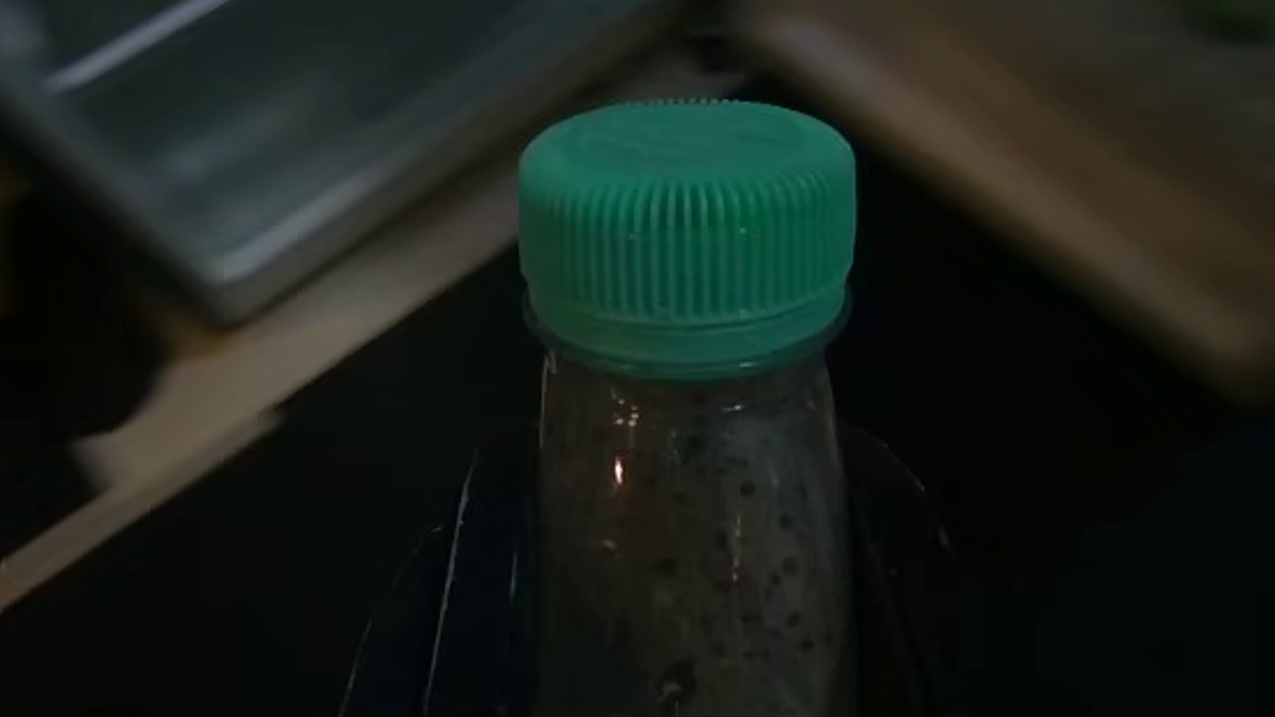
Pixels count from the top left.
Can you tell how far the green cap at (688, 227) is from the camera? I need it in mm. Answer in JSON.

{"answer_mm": 69}

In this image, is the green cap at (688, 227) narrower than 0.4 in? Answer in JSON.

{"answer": false}

